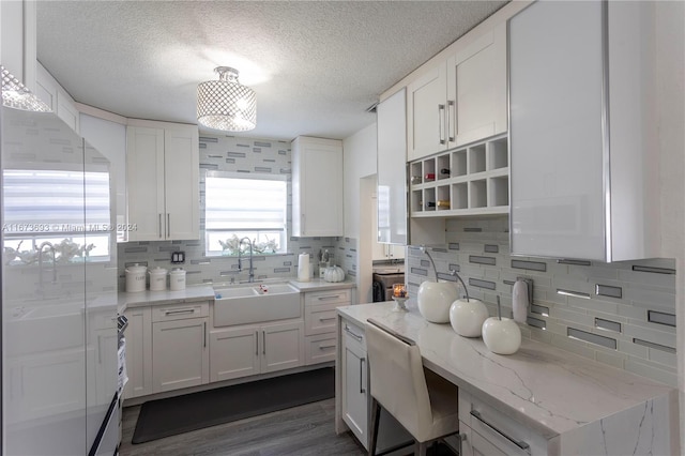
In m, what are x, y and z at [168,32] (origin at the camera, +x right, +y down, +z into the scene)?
(-0.91, -1.02, 1.70)

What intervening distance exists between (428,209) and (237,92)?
1399 millimetres

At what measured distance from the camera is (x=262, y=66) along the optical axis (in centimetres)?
206

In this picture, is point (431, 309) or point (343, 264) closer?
point (431, 309)

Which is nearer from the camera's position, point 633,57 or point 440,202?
point 633,57

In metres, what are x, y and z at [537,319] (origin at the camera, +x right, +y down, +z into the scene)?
(1.00, 0.47, 1.67)

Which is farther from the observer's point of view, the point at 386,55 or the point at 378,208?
the point at 378,208

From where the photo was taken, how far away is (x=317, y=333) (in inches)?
133

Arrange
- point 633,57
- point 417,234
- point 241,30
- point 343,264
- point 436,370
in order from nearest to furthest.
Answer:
1. point 633,57
2. point 436,370
3. point 241,30
4. point 417,234
5. point 343,264

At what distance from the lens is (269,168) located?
382 centimetres

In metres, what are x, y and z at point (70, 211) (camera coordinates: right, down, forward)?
(-0.72, -0.04, 0.85)

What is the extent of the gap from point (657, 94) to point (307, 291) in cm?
286

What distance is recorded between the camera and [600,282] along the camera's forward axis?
139cm

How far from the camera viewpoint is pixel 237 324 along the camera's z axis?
3.05 metres

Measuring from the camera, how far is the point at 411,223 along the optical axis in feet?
7.22

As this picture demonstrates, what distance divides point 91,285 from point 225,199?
2.74 meters

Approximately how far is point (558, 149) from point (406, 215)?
108cm

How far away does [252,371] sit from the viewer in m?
3.08

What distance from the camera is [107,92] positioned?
7.95 ft

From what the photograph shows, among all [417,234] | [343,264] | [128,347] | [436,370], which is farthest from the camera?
[343,264]

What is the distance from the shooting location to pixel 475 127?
1657 millimetres

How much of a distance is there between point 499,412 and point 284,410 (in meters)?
1.99

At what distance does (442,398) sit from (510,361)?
0.43m
